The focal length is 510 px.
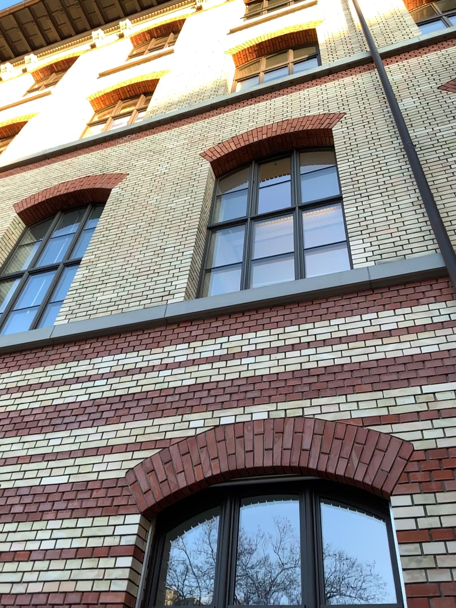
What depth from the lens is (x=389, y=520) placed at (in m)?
3.15

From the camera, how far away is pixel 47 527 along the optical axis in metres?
3.72

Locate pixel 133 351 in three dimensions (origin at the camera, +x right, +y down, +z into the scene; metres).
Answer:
(-0.90, 0.51, 4.82)

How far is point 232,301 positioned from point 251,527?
2.06 m

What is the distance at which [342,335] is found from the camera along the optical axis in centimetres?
412

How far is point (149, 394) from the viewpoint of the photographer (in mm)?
4348

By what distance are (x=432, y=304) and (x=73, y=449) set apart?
3120 mm

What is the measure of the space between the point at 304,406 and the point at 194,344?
1254mm

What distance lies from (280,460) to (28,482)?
6.84ft

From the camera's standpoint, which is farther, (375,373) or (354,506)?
(375,373)

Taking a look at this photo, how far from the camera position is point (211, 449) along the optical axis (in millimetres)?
3760

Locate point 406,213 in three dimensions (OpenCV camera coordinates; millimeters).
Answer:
(1753, -826, 4949)

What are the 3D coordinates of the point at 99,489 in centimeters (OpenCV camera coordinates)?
(-96, 144, 380)

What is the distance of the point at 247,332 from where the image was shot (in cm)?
449

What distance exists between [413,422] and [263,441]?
104cm

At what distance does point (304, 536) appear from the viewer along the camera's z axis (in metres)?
3.31

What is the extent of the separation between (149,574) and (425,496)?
1.99m

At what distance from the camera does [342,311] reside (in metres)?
4.31

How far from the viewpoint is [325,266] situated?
4855 mm
